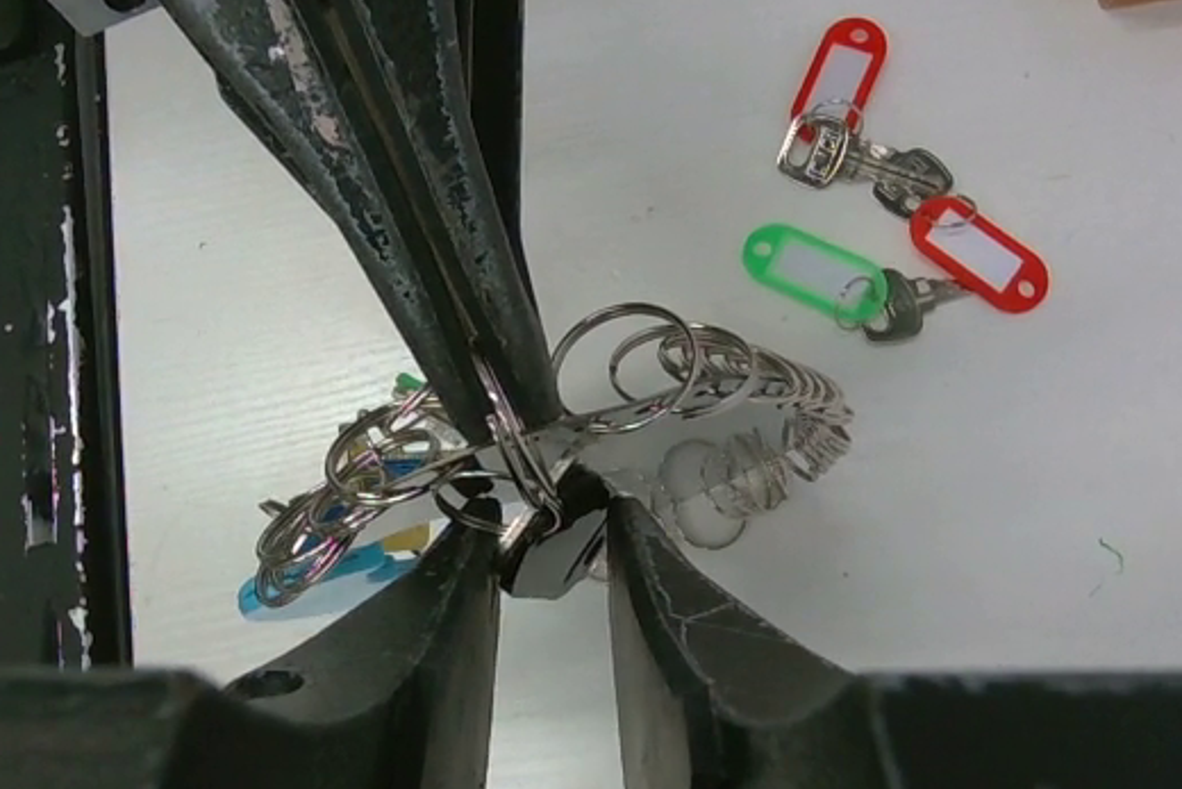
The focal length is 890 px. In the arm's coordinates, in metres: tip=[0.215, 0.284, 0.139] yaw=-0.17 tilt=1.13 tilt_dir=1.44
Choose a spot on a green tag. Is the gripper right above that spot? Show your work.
Green tag: pixel (821, 273)
Where the gripper would land: (554, 512)
Offset right in the image ≈ 0.077 m
Offset up in the image ≈ 0.093 m
Image right, in the arm's axes = (cos(yaw), sin(yaw)) = (cos(-0.17), sin(-0.17)) = (0.986, -0.169)
Image up, in the arm's axes = (-sin(yaw), cos(yaw)) = (0.169, 0.986)
Move = offset right × image right + offset up × image up = 0.077 × (0.986, -0.169) + 0.093 × (0.169, 0.986) = (0.092, 0.079) m
New position = tip + move = (0.215, 0.284) + (0.092, 0.079) = (0.307, 0.363) m
Length of the move = √(0.092² + 0.079²) = 0.121 m
Lined up (within 0.02 m)? 0.121 ≥ 0.02, so no
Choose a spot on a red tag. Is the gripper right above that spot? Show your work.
Red tag: pixel (953, 233)
Where the gripper would land: (554, 512)
Offset right in the image ≈ 0.120 m
Offset up in the image ≈ 0.105 m
Image right, in the arm's axes = (cos(yaw), sin(yaw)) = (cos(-0.17), sin(-0.17)) = (0.986, -0.169)
Image up, in the arm's axes = (-sin(yaw), cos(yaw)) = (0.169, 0.986)
Move = offset right × image right + offset up × image up = 0.120 × (0.986, -0.169) + 0.105 × (0.169, 0.986) = (0.136, 0.083) m
New position = tip + move = (0.215, 0.284) + (0.136, 0.083) = (0.351, 0.367) m
Length of the move = √(0.136² + 0.083²) = 0.159 m
Lined up (within 0.02 m)? 0.159 ≥ 0.02, so no
